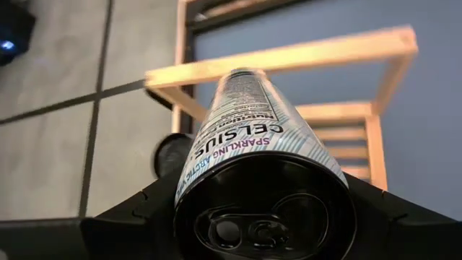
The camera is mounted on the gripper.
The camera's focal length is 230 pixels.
The distance from the fingertips to the tall dark-topped can at <265, 209> is 3.9 centimetres.
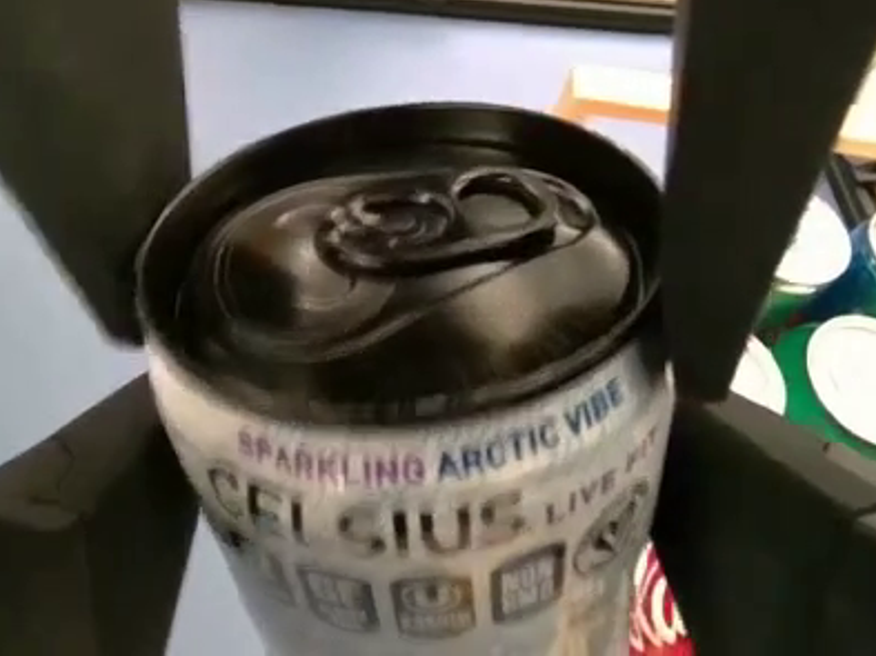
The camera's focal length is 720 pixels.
The distance from the fingertips to the black-topped can at <412, 381> is 4.5 centimetres.
